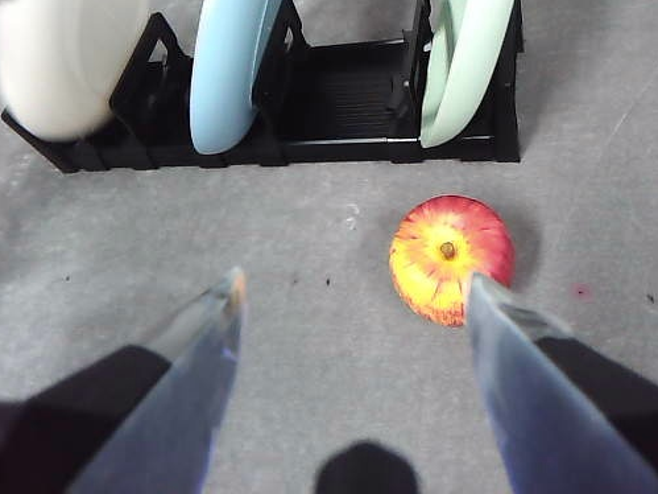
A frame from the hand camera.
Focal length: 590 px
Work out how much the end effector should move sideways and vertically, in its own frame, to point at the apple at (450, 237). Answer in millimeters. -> right by 51 millimeters, down by 76 millimeters
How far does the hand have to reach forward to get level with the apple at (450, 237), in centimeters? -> 17.4 centimeters
